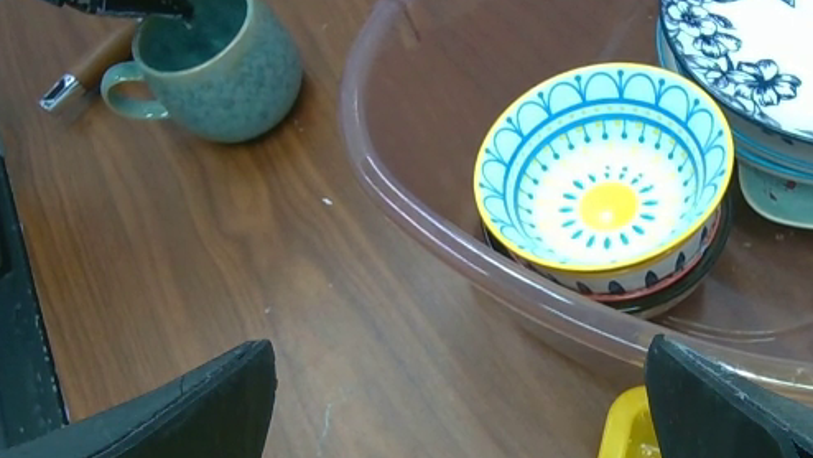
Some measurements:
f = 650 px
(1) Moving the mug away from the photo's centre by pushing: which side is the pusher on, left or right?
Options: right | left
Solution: right
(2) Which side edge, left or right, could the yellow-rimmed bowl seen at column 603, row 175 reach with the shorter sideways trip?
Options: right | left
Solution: right
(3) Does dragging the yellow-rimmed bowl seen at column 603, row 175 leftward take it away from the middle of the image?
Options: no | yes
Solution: no
